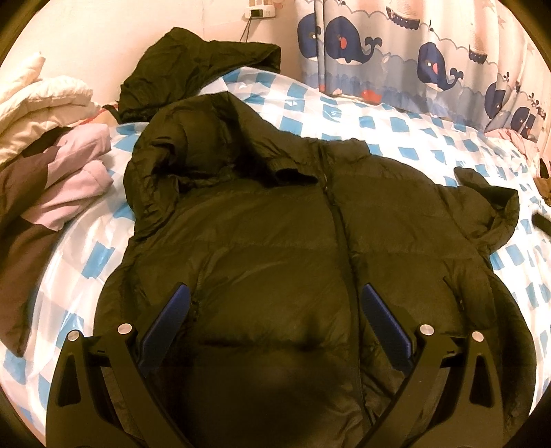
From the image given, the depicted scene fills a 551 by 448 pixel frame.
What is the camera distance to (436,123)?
1.747 ft

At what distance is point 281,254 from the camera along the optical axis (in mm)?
214

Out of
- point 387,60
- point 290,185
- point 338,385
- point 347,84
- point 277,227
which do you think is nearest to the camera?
point 338,385

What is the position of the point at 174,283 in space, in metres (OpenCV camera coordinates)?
(-0.096, 0.059, 0.182)

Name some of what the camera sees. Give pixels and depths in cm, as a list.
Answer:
- checked sheet [396, 128]: 50.5 cm
- jacket [276, 234]: 23.6 cm

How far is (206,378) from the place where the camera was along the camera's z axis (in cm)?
12.3

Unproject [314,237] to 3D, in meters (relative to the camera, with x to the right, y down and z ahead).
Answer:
(0.047, 0.017, 0.238)

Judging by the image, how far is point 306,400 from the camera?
110mm

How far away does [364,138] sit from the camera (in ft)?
1.643

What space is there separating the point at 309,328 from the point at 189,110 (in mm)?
338

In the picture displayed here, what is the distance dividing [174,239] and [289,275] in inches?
5.22

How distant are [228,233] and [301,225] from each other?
8.6cm

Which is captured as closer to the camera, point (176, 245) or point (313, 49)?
point (176, 245)

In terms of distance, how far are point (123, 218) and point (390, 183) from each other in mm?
461

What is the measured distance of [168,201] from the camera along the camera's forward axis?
0.770ft

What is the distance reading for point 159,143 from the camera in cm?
23.5

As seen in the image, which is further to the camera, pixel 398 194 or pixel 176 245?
pixel 398 194

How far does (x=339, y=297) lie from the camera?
0.584 ft
